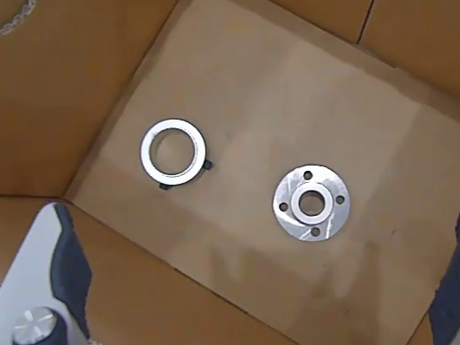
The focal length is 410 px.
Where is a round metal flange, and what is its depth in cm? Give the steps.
Location: (311, 205)
Edges: (294, 168), (329, 238)
Apparent size = √((329 − 294)² + (238 − 168)²) = 78 px
True size ≈ 5.9 cm
Distance = focal length × true size / apparent size = 410 × 5.9 / 78 = 31.0 cm
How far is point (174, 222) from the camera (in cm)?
32.2
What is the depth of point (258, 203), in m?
0.319
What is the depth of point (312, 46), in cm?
32.4
